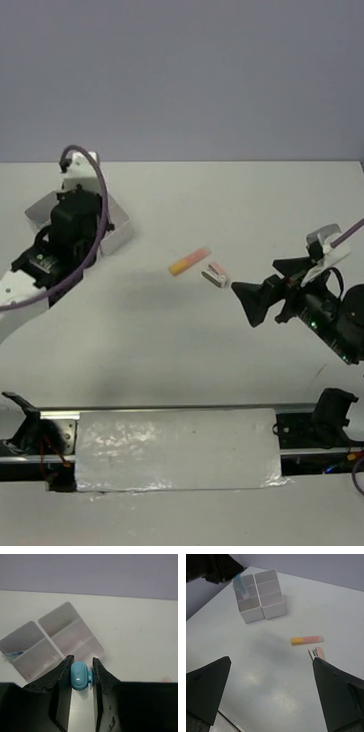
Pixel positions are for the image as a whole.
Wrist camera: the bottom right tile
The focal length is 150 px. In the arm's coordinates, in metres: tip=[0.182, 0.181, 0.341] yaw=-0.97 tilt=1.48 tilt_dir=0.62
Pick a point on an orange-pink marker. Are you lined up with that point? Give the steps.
Orange-pink marker: pixel (307, 639)
Spot straight below the gripper: (298, 712)
Gap right in the image ≈ 0.053 m
Gap up in the image ≈ 0.238 m
Image right, in the arm's axes = (cos(yaw), sin(yaw)) = (cos(-0.97), sin(-0.97)) = (0.565, -0.825)
Image up, in the arm's axes = (-sin(yaw), cos(yaw)) = (0.825, 0.565)
Move = gap right × image right + gap up × image up = 0.053 × (0.565, -0.825) + 0.238 × (0.825, 0.565) = (0.226, 0.091) m
Goal = tip + move = (0.182, 0.181) + (0.226, 0.091) = (0.408, 0.272) m
Distance to move = √(0.226² + 0.091²) = 0.244 m
Lined up (within 0.02 m)? 0.244 ≥ 0.02, so no
